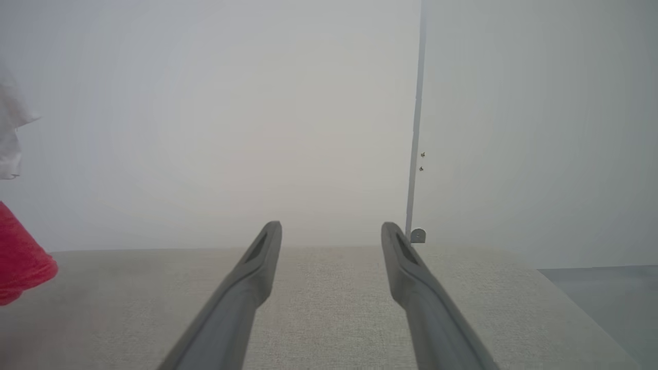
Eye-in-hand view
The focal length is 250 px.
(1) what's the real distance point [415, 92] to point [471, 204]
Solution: 35.5 centimeters.
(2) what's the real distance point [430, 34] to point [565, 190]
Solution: 56.6 centimeters.
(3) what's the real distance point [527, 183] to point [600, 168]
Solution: 20.8 centimeters.
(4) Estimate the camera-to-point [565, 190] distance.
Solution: 68.2 centimeters.
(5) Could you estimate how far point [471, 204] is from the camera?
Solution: 69.7 centimeters.
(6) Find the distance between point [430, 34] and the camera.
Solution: 54.5 centimeters.
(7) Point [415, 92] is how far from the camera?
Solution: 55.8 centimeters.
